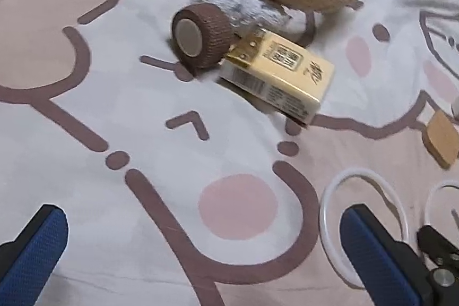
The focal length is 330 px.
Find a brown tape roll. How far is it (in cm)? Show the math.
Position in the image: (202, 34)
Endpoints: (196, 3), (208, 68)
Apparent size = √((208 − 196)² + (68 − 3)²) = 66 px
Physical size ≈ 4.7 cm
Distance = focal length × physical size / apparent size = 330 × 4.7 / 66 = 23.5 cm
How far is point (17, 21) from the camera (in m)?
0.226
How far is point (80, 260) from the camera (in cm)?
14.8
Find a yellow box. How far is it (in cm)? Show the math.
Position in the image: (276, 70)
Endpoints: (232, 47), (324, 96)
Apparent size = √((324 − 232)² + (96 − 47)²) = 104 px
Physical size ≈ 7.2 cm
Distance = focal length × physical size / apparent size = 330 × 7.2 / 104 = 22.8 cm
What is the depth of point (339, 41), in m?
0.284
